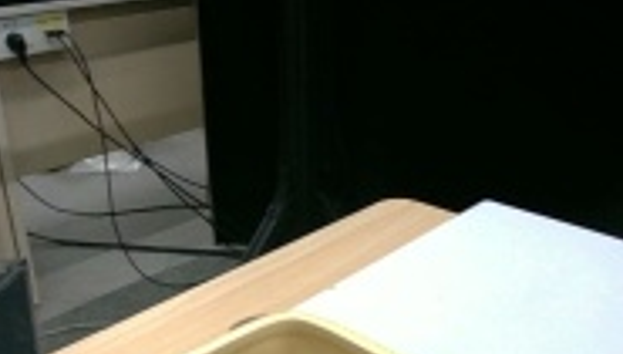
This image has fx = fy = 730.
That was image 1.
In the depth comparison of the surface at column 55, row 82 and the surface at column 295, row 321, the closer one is the surface at column 295, row 321.
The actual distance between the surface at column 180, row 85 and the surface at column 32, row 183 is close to 81 cm.
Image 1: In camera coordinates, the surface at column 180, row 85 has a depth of 180 cm.
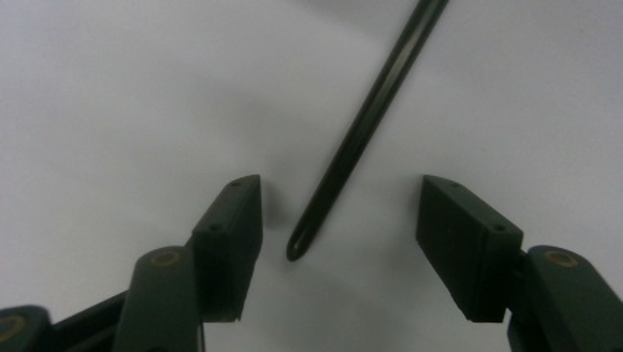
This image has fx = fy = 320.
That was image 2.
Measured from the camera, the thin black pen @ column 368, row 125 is 11 cm away.
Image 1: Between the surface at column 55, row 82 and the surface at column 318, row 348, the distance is 144 cm.
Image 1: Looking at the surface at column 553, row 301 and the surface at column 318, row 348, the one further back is the surface at column 553, row 301.
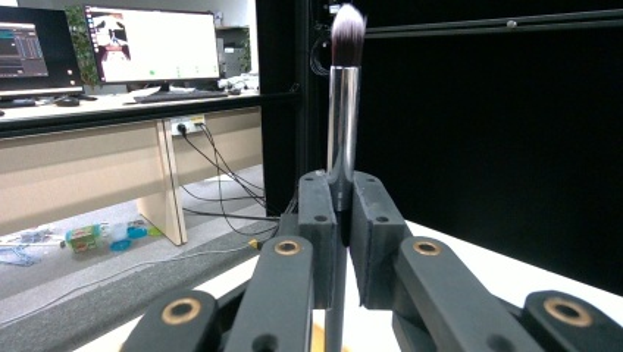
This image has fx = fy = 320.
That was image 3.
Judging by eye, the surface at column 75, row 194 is 124 cm from the camera.
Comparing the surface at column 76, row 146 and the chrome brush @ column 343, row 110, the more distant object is the surface at column 76, row 146.
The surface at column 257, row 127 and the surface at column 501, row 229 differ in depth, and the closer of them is the surface at column 501, row 229.
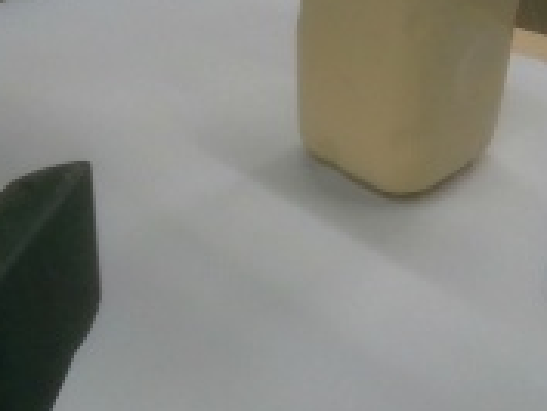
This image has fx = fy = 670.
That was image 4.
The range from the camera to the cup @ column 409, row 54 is 28 cm.
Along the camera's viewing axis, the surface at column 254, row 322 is 27 cm out.
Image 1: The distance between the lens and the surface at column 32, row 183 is 233 cm.
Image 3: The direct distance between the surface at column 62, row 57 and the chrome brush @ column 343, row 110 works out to 175 cm.
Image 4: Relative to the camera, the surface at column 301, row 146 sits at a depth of 37 cm.
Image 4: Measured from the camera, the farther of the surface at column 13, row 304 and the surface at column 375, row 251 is the surface at column 375, row 251.
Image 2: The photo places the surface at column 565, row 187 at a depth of 11 cm.
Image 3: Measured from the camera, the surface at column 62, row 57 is 137 cm away.
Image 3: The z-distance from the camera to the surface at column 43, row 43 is 131 cm.
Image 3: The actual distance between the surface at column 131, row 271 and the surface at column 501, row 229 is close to 151 cm.
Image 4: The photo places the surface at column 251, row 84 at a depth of 43 cm.
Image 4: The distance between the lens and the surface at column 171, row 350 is 26 cm.
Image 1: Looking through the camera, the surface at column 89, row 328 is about 158 cm away.
